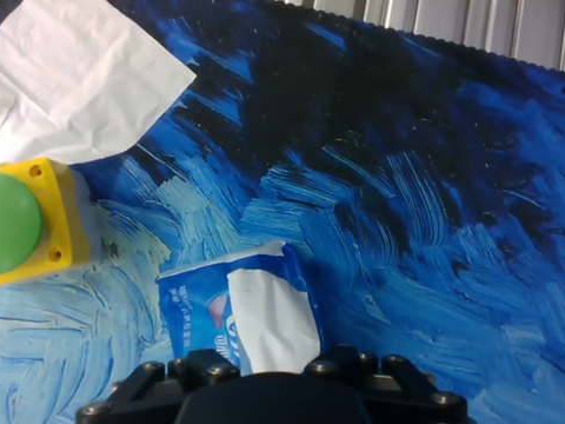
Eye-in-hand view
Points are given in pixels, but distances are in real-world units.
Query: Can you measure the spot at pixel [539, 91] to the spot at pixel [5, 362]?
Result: 441 mm
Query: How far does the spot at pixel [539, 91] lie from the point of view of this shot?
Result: 408 mm
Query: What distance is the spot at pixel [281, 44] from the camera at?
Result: 406 mm
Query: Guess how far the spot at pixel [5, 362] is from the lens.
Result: 378 mm
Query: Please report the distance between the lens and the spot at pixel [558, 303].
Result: 393 mm
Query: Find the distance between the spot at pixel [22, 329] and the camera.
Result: 381 mm
